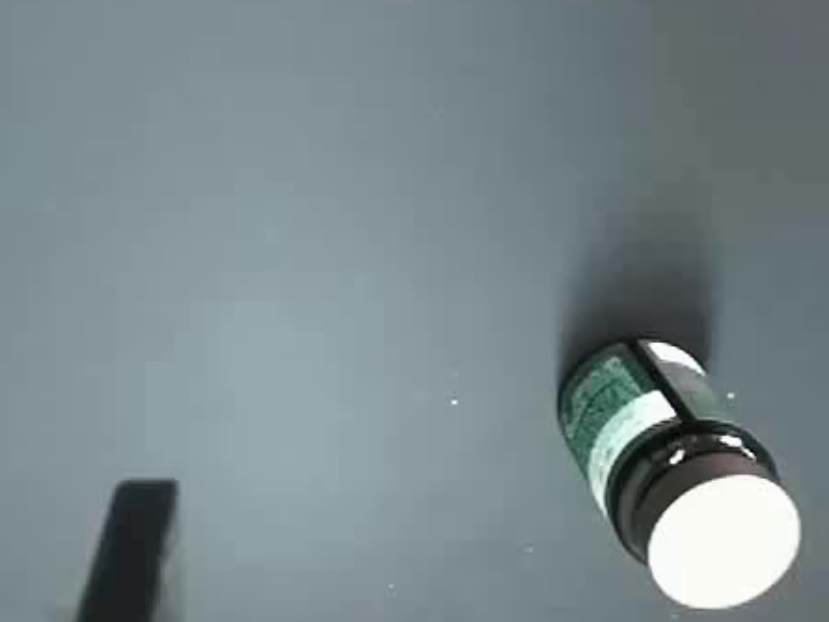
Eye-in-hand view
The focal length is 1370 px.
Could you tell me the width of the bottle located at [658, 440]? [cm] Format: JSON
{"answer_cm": 5.9}
